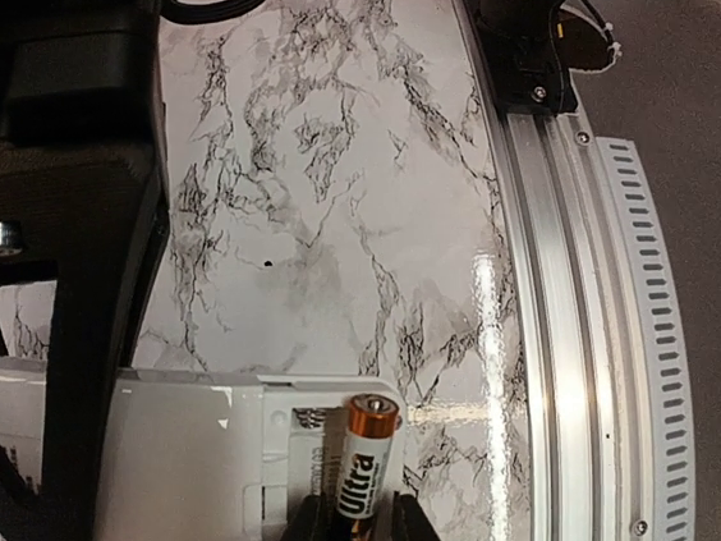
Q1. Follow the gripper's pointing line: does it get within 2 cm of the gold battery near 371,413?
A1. No.

